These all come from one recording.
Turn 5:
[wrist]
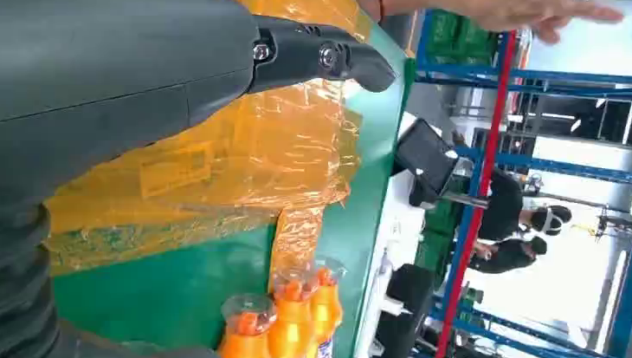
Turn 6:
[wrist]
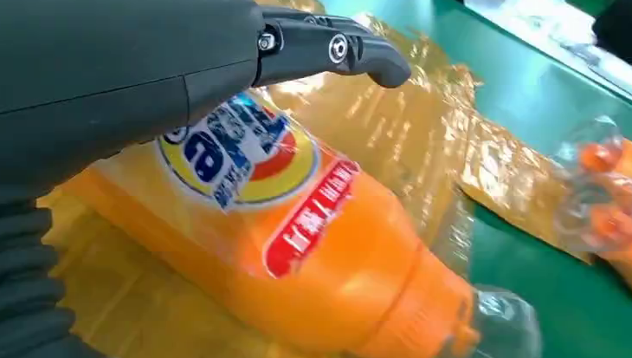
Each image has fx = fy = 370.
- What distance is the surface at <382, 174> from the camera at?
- 232 mm
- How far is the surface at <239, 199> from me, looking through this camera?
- 128 mm
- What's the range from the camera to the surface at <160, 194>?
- 129 mm
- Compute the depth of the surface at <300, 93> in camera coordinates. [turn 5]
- 491 mm
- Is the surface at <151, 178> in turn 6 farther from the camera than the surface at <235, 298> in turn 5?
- No
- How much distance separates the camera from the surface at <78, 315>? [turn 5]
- 275 mm
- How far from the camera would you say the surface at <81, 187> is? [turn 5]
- 255 mm
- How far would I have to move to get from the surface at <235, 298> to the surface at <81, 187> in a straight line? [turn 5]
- 249 mm
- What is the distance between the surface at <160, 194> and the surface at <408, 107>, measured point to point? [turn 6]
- 213 mm
